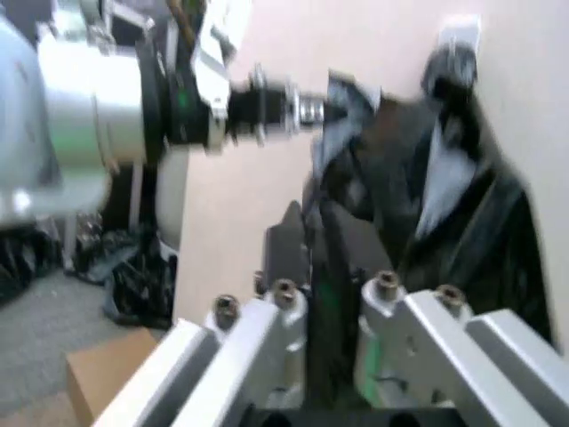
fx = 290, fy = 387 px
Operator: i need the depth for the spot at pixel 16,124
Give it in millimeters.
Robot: 171
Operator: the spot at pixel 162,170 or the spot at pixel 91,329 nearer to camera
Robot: spot at pixel 91,329
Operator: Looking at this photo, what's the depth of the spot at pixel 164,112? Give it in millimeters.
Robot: 210
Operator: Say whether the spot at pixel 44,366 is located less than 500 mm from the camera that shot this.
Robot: no
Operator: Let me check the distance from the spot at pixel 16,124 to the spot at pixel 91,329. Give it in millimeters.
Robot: 810
